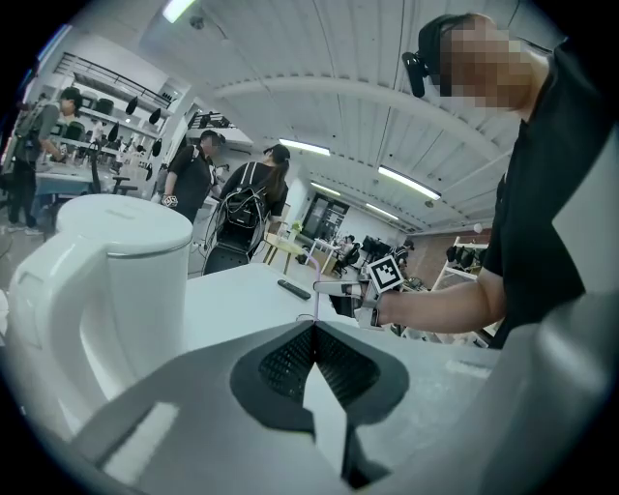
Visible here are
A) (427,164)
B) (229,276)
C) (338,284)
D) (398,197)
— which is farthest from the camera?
(398,197)

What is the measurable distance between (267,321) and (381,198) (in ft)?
16.236

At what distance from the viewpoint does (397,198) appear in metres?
3.748

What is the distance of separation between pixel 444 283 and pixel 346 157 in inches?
136.94

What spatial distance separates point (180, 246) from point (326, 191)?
15.722 ft

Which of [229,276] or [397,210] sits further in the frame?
[397,210]

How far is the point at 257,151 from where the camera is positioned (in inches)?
164.39

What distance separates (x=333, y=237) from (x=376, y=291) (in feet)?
13.953

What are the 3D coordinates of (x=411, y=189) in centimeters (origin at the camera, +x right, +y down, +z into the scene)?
(233.4, -137.9, 290.2)

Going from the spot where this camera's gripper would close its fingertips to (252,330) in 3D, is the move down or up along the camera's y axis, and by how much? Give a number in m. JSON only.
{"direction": "down", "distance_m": 0.158}

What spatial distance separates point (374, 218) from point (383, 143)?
2572 mm

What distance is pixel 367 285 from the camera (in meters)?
0.309

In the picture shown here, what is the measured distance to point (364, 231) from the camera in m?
4.411

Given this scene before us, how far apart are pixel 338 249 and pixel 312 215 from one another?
145.3 cm

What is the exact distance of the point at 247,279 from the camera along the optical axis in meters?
0.532

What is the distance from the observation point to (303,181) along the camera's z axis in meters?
4.421

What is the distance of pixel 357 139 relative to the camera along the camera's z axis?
7.502 feet

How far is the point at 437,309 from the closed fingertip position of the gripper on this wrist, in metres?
0.307

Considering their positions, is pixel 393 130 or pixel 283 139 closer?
pixel 393 130

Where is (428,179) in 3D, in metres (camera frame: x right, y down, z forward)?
(2.248, -1.336, 2.209)

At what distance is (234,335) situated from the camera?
294 mm

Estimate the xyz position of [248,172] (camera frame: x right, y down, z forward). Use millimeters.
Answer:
(-502, -605, 1030)

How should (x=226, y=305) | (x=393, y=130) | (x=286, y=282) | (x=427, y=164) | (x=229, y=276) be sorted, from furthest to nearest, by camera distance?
(x=427, y=164)
(x=393, y=130)
(x=286, y=282)
(x=229, y=276)
(x=226, y=305)

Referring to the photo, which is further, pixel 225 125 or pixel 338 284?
pixel 225 125

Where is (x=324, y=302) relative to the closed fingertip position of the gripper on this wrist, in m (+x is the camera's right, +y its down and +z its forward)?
(0.051, 0.193, 0.539)

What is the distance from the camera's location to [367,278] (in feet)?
1.030

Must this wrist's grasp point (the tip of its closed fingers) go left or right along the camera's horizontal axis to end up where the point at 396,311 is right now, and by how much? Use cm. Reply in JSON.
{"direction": "right", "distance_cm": 17.9}
